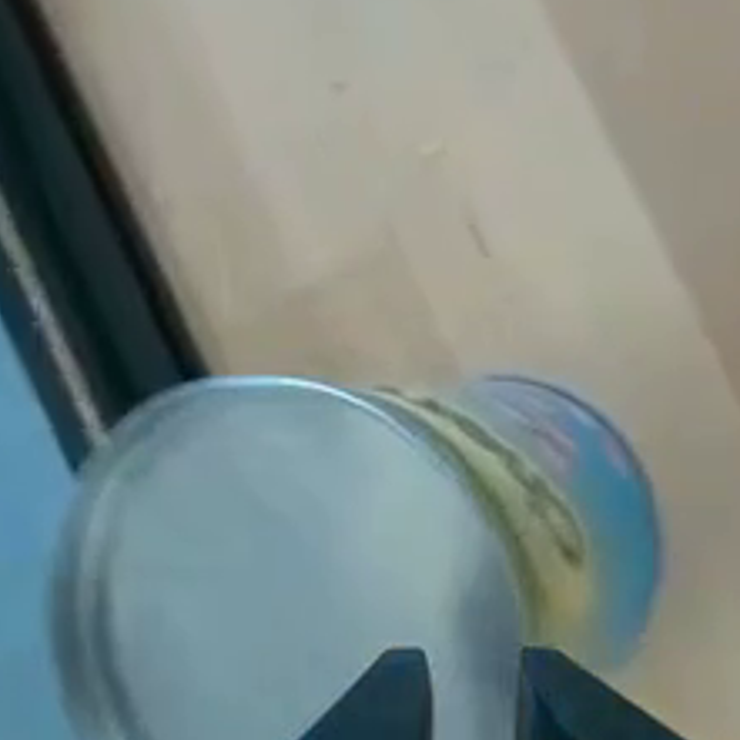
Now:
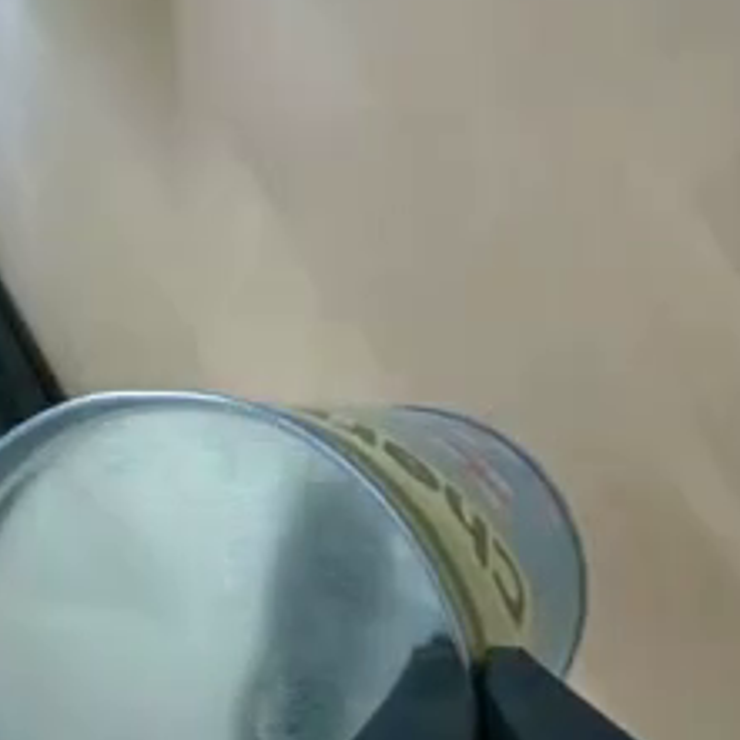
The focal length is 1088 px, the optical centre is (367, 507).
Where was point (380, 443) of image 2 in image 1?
moved
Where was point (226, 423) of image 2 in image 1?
moved
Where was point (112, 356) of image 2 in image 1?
out of view
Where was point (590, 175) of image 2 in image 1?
out of view
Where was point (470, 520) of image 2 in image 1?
moved
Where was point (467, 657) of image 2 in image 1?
on the gripper
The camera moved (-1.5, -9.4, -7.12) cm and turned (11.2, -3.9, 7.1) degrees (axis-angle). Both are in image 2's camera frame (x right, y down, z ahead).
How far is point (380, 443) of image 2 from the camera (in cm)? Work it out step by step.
In image 1: it moved, so can't triangulate
Estimated depth ≈ 12.3 cm
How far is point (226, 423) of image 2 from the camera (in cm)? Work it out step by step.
In image 1: it moved, so can't triangulate
Estimated depth ≈ 12.0 cm
